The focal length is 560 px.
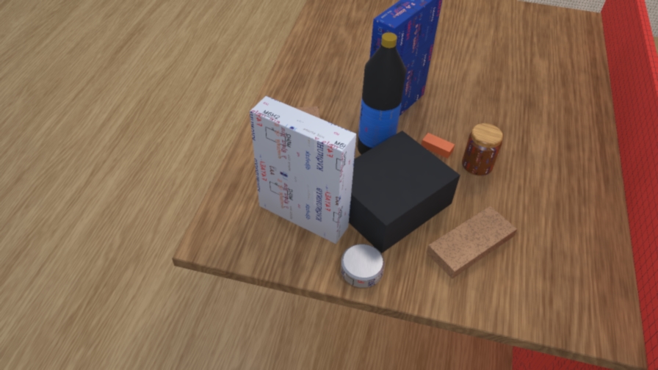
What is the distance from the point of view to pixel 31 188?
247.4 cm

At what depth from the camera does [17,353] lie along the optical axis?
1975 mm

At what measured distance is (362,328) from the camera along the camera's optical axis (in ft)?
6.81

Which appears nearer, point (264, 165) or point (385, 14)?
point (264, 165)

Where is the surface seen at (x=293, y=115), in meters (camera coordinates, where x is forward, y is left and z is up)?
(1.019, 0.064, 0.125)

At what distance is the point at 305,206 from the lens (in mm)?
1135

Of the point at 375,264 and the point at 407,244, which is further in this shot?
the point at 407,244

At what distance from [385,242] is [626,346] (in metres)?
0.48

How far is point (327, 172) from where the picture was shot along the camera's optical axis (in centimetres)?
102.2

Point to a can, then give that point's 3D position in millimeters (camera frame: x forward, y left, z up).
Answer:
[362,266], at (1092, -65, -157)

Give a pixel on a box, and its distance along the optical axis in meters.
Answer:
(398, 190), 1.143 meters

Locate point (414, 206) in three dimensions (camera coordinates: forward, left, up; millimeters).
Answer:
(1118, -170, -43)

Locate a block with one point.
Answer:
[438,145]

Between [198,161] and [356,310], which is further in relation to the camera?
[198,161]

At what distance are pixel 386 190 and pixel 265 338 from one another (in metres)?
1.10

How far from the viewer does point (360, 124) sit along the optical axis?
129.1 cm

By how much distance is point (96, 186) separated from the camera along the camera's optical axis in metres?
2.49

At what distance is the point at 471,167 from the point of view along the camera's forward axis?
4.233 feet

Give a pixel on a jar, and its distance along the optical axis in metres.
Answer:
(482, 149), 1.241 metres

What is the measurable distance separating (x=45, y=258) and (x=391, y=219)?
170.6cm

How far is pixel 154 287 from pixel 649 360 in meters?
1.70
